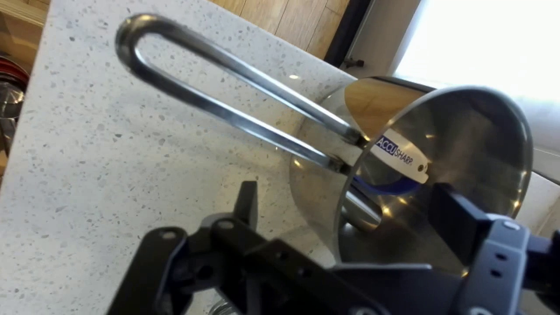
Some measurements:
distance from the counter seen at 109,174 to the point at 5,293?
Roughly 0.120m in a straight line.
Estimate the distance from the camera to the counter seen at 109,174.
The counter seen at 109,174 sits about 0.237m away.
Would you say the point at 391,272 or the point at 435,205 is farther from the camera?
My answer is the point at 435,205.
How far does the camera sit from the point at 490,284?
It's about 0.079m away.
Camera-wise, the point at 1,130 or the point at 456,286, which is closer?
The point at 456,286 is closer to the camera.
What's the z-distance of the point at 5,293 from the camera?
I'd say 0.241m.
